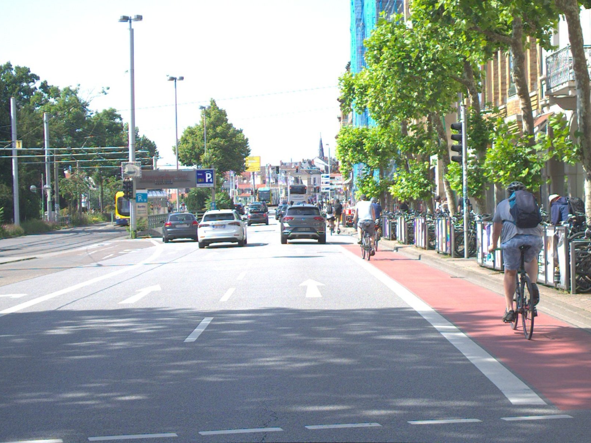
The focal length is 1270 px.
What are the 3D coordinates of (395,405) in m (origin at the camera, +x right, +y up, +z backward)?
(0.74, -1.35, -9.34)

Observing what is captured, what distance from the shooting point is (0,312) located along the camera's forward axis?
742 inches

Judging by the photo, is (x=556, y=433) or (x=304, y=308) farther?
(x=304, y=308)

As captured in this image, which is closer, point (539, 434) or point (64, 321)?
point (539, 434)

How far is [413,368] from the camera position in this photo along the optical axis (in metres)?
11.2

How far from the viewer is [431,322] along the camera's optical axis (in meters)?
15.4

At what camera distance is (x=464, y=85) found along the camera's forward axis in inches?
1416

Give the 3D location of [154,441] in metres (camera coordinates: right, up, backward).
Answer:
(-0.88, -1.37, -7.97)

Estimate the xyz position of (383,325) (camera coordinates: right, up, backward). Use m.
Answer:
(1.05, -1.24, -15.11)

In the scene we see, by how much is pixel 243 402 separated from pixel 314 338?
422cm

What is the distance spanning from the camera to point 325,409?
9082mm

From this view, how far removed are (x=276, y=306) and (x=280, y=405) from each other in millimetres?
8963

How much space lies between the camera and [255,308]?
18041mm

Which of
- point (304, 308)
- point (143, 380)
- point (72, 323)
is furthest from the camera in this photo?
point (304, 308)

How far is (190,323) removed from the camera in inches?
623

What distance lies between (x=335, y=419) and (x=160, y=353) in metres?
4.43

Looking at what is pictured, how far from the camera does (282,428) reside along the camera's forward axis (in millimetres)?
8422

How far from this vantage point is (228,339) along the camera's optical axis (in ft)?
45.3

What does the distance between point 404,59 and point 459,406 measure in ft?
87.0

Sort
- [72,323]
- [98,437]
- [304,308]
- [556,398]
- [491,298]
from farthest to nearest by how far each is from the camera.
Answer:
[491,298] → [304,308] → [72,323] → [556,398] → [98,437]

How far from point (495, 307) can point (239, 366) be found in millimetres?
7090

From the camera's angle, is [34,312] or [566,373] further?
[34,312]

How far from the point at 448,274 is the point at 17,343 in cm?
1376
